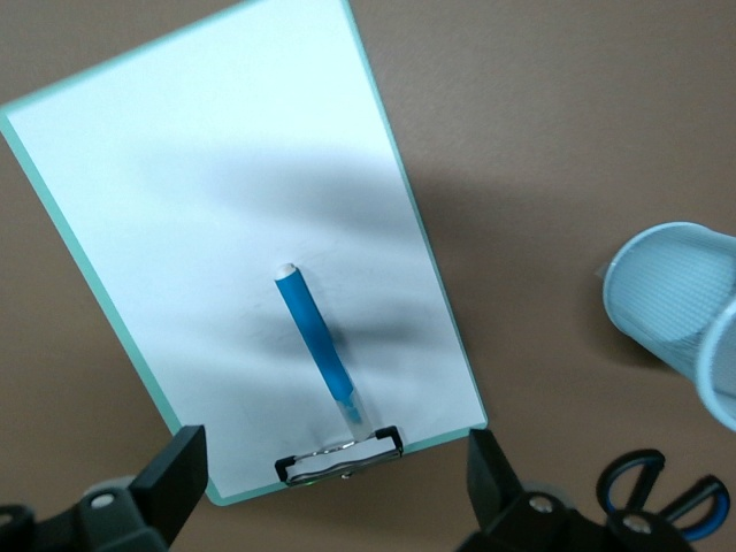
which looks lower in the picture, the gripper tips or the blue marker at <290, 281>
In the picture, the gripper tips appear lower than the blue marker at <290, 281>.
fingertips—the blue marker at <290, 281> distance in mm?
My estimate: 133 millimetres.
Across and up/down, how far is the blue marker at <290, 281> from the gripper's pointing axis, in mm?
It's 38 millimetres to the left and 44 millimetres up.
